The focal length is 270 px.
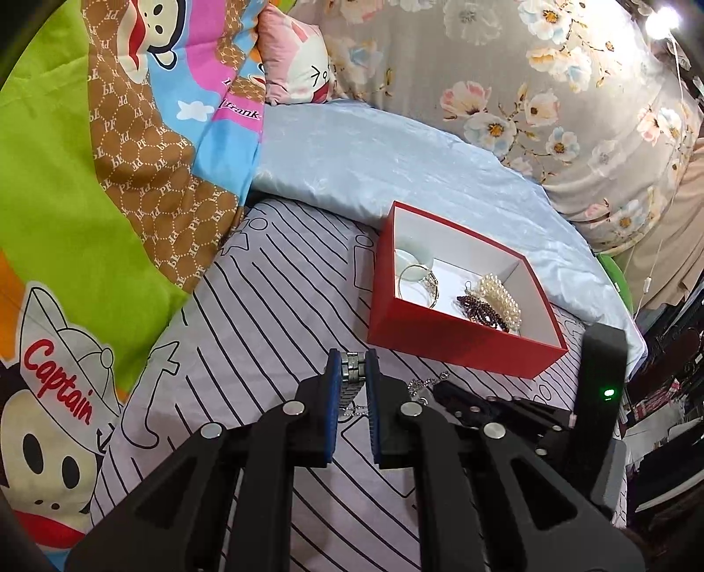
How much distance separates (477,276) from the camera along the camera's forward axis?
39.1cm

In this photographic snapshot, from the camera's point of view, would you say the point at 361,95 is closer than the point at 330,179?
No

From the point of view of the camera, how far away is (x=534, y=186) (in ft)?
3.089

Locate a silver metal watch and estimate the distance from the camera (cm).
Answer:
(352, 374), 12.0 cm

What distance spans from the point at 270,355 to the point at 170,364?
0.278ft

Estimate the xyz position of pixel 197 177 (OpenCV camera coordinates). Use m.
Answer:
(-0.210, -0.146, 0.304)

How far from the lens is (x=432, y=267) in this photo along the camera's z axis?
1.126 feet

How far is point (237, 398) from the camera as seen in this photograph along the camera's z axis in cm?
17.6

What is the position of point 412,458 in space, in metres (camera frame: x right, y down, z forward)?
(0.017, 0.049, 0.064)

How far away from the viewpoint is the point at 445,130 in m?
0.936

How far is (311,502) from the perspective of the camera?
14.0cm

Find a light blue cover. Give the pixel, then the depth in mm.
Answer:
(374, 163), 484 mm

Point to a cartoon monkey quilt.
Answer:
[88, 198]

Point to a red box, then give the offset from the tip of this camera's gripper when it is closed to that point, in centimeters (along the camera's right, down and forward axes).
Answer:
(445, 341), offset (8.5, 1.7, 10.4)

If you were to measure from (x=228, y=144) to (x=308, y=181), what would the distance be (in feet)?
0.456

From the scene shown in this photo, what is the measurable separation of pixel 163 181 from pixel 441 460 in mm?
358

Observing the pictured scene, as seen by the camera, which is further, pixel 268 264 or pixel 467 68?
pixel 467 68

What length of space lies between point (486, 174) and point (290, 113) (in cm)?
66.5

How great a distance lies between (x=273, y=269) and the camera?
0.279 m

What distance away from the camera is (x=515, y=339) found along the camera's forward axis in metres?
0.221

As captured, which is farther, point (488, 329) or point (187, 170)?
point (187, 170)
